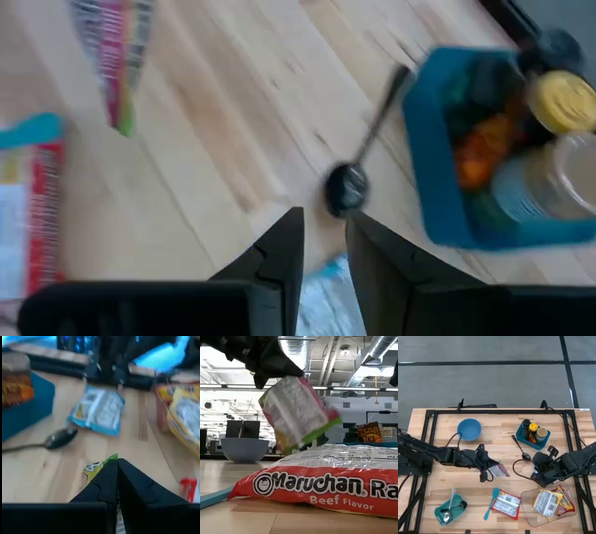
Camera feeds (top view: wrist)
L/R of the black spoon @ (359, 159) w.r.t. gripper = right
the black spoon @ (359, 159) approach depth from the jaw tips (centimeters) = 19.4
